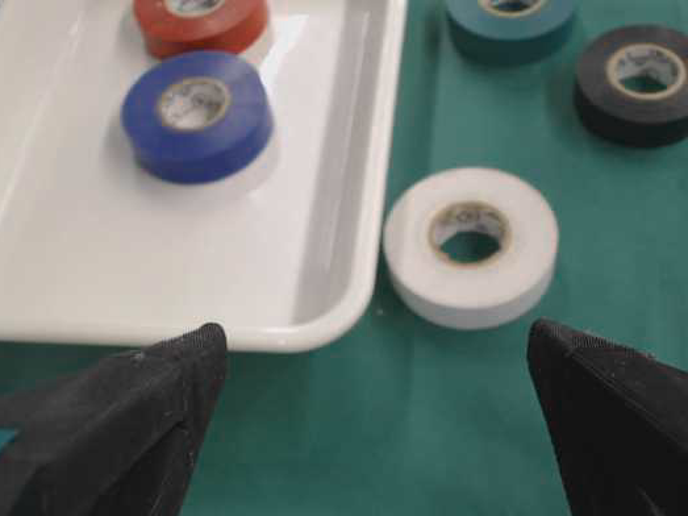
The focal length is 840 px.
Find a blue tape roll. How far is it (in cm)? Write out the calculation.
Position in the image: (195, 117)
Endpoints: (133, 143), (265, 91)
Size in the image = sqrt((265 - 133)**2 + (143 - 91)**2) = 142 px
Actual size ~ 7.1 cm
Depth = focal length * actual size / size in the image = 840 * 7.1 / 142 = 42.0 cm
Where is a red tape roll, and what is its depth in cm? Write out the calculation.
Position in the image: (178, 26)
Endpoints: (141, 29), (263, 29)
Size in the image = 263 - 141 = 122 px
Actual size ~ 6.7 cm
Depth = focal length * actual size / size in the image = 840 * 6.7 / 122 = 46.1 cm
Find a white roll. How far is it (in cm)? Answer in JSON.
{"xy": [482, 295], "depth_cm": 35.0}
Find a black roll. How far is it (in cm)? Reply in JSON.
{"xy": [625, 115], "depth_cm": 39.5}
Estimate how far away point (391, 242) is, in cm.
37.0
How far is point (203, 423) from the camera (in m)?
0.153
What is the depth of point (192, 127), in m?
0.431
